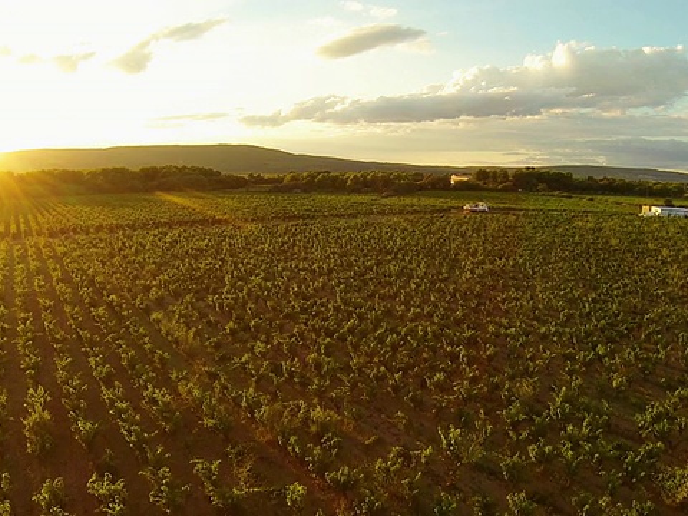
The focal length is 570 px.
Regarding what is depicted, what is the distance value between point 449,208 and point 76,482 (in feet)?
217

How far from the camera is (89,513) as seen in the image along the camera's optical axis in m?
13.0

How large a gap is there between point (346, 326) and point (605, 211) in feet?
199

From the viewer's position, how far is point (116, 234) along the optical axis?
2087 inches

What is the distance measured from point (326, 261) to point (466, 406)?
73.4 feet

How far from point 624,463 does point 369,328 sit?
1148cm

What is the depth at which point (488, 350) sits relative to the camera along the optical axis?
2210 centimetres

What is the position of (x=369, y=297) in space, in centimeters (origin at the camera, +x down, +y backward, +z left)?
(212, -3061, -133)

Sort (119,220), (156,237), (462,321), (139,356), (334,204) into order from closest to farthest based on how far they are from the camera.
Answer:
(139,356), (462,321), (156,237), (119,220), (334,204)

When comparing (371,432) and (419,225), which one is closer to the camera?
(371,432)

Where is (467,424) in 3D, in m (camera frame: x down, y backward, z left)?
(4.92, -16.94, -3.64)

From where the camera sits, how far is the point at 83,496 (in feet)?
44.2

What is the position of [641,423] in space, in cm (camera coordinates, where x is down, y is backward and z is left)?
(477, -1685, -853)

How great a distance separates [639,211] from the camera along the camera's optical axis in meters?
74.7

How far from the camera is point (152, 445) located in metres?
15.5

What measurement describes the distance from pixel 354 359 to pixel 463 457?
6.71 m

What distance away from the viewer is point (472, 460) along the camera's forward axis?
14585 mm

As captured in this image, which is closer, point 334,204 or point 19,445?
point 19,445

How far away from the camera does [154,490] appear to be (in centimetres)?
1303

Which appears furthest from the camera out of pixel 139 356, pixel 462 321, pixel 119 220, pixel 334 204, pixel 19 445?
pixel 334 204

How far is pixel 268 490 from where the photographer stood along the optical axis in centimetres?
1348

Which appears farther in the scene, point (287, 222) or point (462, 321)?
point (287, 222)

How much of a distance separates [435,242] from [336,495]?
35688 mm
